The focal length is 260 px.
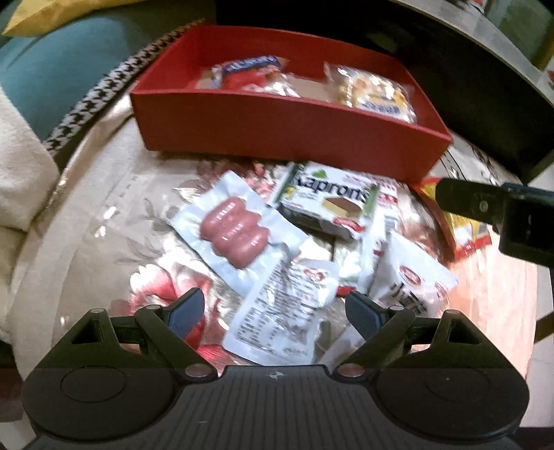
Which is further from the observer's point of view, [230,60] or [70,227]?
[230,60]

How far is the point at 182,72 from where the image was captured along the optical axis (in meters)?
0.25

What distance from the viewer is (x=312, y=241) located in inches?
8.03

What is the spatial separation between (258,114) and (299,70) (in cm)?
18.6

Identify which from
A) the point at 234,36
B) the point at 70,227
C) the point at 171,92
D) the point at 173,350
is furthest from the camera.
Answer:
the point at 234,36

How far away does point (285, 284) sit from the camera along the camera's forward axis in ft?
0.58

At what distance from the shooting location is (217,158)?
0.766 ft

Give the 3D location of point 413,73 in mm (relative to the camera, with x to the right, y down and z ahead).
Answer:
(193, -227, 274)

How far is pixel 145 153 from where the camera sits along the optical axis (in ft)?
0.76

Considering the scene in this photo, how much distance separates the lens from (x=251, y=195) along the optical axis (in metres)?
0.21

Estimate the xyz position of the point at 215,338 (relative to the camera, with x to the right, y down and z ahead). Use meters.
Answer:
(-0.043, 0.074, 0.171)

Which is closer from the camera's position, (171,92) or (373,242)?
(171,92)

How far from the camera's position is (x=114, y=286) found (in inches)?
7.11

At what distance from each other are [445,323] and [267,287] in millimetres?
121

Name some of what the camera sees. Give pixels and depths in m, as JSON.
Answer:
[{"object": "sausage pack", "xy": [237, 234], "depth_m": 0.187}]

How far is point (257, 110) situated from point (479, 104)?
326mm

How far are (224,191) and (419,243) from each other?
0.597 ft

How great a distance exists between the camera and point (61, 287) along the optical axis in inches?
6.87
